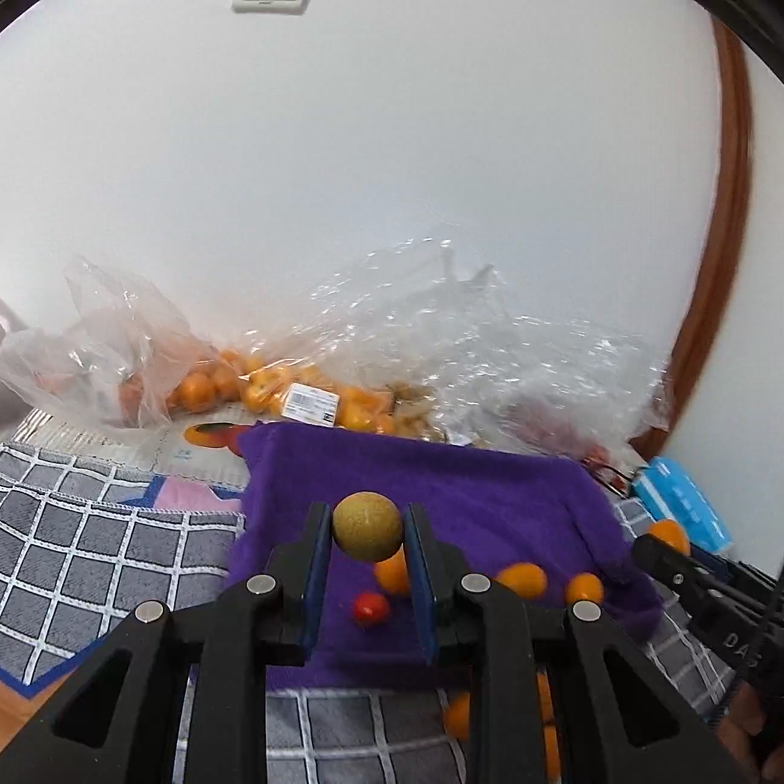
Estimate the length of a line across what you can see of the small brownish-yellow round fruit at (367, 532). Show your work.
Physical size ≈ 2.2 cm
Opposite edges: (367, 492), (367, 561)
Size in pixels = 561 - 492 = 69 px
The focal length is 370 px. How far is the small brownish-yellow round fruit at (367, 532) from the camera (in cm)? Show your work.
Distance = focal length · physical size / size in pixels = 370 · 2.2 / 69 = 11.8 cm
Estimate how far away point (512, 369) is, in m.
0.362
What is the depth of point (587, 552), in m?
0.297
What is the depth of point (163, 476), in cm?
27.1
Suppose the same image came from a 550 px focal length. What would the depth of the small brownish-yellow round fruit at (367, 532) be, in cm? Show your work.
Distance = focal length · physical size / size in pixels = 550 · 2.2 / 69 = 17.5 cm
